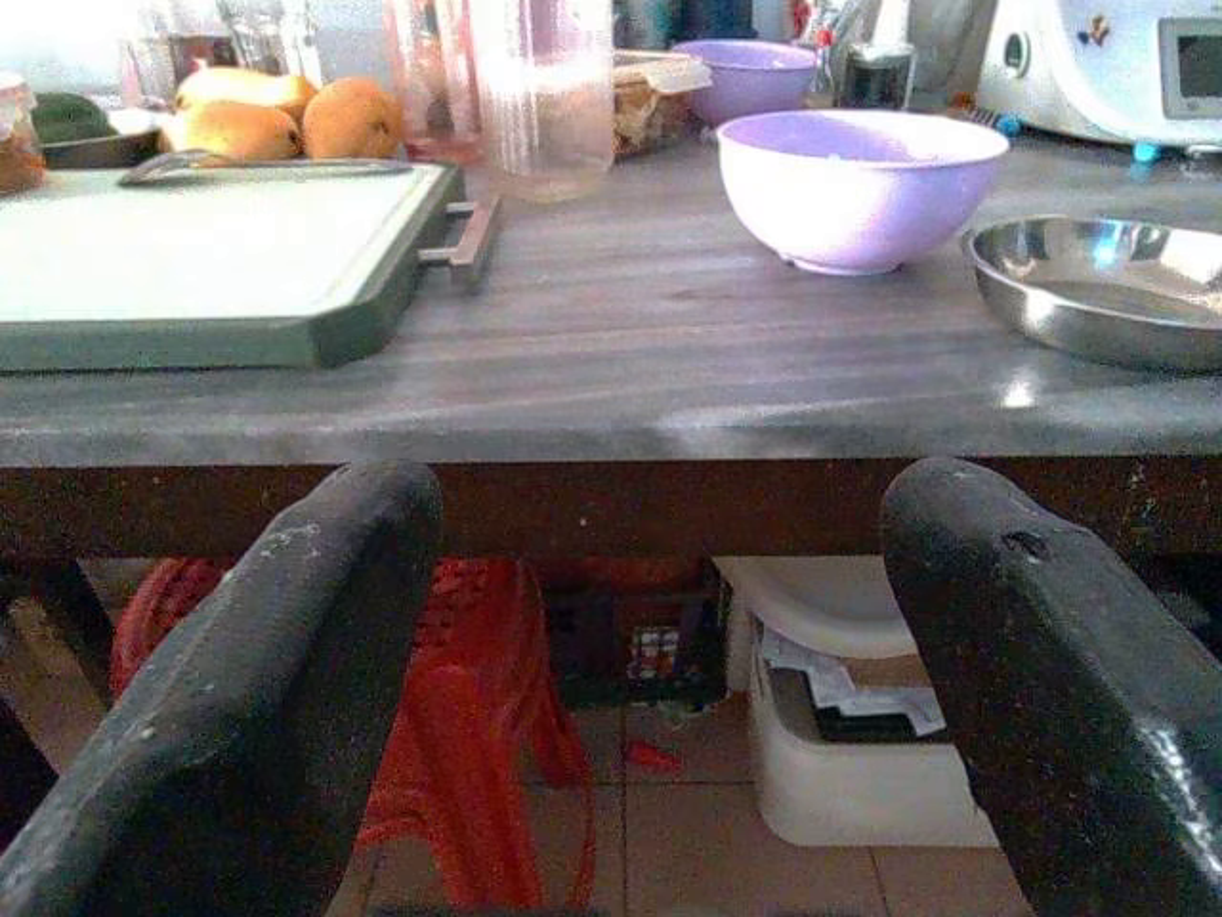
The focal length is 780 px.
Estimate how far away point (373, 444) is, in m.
0.28
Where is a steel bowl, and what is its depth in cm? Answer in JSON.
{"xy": [1110, 291], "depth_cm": 35.3}
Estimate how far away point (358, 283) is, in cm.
33.4
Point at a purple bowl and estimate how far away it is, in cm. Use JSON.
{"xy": [846, 190], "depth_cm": 34.1}
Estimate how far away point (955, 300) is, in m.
0.36
